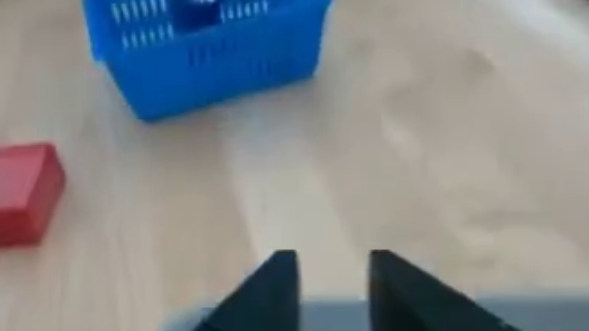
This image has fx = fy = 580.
Sliding the camera sideways to centre the red block at pixel (2, 205), which way should it move, right or left?
a) left
b) right
-> a) left
Which side of the blue basket at pixel (177, 69) do I nudge, left or right, so it ends up farther from the middle of the image?
a) left
b) right
-> b) right
